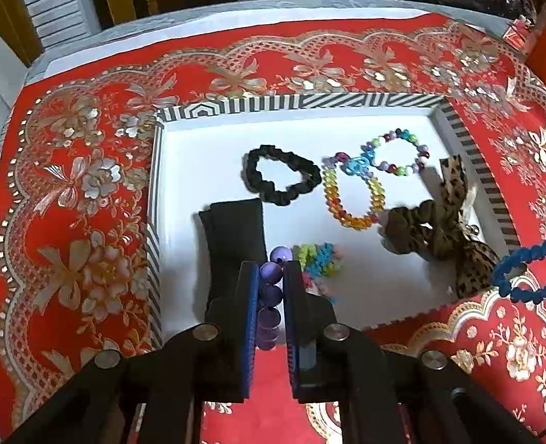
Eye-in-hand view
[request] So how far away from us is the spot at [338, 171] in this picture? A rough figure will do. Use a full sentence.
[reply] The spot at [338, 171] sits 308 mm from the camera.
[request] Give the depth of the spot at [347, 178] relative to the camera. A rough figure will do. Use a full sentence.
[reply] The estimated depth of the spot at [347, 178] from the camera is 305 mm.
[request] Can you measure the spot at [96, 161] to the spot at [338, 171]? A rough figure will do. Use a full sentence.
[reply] The real-world distance between the spot at [96, 161] and the spot at [338, 171] is approximately 259 mm.
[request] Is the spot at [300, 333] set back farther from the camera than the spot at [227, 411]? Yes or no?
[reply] No
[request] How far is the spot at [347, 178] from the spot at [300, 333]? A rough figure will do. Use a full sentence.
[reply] The estimated distance from the spot at [300, 333] to the spot at [347, 178] is 243 mm.
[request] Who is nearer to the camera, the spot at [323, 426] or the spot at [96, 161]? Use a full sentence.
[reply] Comparing the spot at [323, 426] and the spot at [96, 161], the smaller distance from the camera belongs to the spot at [323, 426].
